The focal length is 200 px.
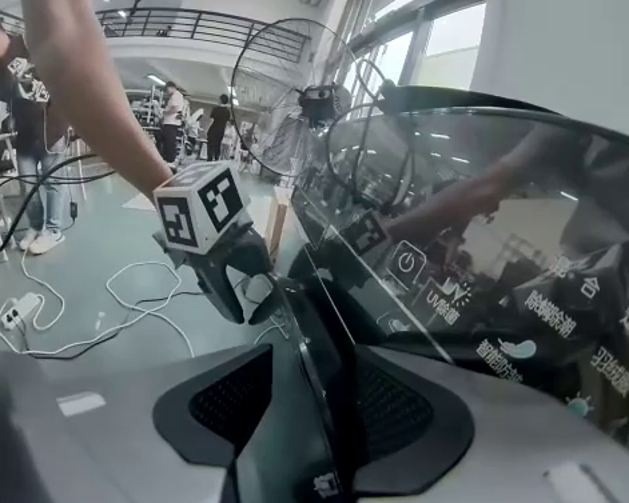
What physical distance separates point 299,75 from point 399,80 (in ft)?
10.05

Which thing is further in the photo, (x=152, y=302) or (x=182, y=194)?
(x=152, y=302)

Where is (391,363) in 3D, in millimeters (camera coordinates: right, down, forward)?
(30, 44, 70)

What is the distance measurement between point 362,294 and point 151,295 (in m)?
1.15

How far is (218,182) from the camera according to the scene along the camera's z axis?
0.606ft

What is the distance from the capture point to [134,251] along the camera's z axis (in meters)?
1.09

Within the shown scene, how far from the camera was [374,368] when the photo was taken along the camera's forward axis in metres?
0.07

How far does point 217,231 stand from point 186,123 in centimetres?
508.5

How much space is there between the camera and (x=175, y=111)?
10.772 ft

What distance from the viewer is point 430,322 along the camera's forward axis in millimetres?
75

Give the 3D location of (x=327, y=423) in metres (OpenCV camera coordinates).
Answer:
(0.006, 0.081, 0.077)

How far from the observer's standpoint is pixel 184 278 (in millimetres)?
1052

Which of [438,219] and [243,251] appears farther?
[243,251]

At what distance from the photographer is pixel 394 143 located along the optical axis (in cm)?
10.9

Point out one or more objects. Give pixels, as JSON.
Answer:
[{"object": "lip", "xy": [325, 354]}]

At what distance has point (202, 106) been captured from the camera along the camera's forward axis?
136.48 inches

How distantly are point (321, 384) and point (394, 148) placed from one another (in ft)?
0.45

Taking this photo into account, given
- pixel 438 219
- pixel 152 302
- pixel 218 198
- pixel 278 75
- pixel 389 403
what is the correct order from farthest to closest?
1. pixel 278 75
2. pixel 152 302
3. pixel 218 198
4. pixel 438 219
5. pixel 389 403
